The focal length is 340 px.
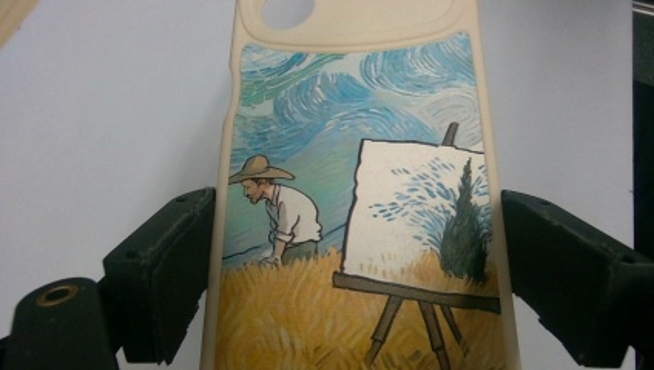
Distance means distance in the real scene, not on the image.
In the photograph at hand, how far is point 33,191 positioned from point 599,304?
312 mm

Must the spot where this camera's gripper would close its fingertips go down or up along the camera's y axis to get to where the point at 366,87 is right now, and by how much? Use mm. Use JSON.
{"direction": "up", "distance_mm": 35}

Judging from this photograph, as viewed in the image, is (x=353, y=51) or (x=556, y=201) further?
(x=556, y=201)

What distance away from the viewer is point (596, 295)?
2.42 inches

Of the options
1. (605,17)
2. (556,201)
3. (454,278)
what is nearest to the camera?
(454,278)

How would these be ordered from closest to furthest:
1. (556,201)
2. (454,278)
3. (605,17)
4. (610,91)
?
(454,278) → (556,201) → (610,91) → (605,17)

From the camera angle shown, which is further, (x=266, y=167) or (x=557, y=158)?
(x=557, y=158)

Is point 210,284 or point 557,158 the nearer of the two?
point 210,284

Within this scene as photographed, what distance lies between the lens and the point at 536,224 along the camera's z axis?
0.243ft

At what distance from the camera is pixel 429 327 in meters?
0.074

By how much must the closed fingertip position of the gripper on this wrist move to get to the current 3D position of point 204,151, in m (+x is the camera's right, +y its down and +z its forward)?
(-0.101, -0.032, 0.135)

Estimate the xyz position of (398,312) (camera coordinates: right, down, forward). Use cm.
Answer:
(1.6, 2.8, 7.5)

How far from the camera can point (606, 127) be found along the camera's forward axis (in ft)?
0.871

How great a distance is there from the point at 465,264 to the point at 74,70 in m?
0.326

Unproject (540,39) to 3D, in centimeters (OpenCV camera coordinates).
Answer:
(18.8, -12.9, 29.3)

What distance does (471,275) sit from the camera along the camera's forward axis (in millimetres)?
77

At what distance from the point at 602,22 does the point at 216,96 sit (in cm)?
34.7

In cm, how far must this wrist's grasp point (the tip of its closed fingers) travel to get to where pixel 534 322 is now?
18.0

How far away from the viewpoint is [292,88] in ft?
0.302

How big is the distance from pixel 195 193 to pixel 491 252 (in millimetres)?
74

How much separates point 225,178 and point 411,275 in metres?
0.051

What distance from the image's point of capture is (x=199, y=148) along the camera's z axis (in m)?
0.250

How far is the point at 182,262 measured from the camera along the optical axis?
70 millimetres

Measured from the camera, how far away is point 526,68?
282 mm

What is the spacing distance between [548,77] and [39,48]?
0.426 m

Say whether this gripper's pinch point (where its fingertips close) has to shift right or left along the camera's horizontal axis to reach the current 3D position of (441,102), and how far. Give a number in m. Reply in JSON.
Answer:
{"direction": "right", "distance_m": 0.022}

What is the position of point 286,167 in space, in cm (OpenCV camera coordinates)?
(-1.0, -0.5, 8.5)
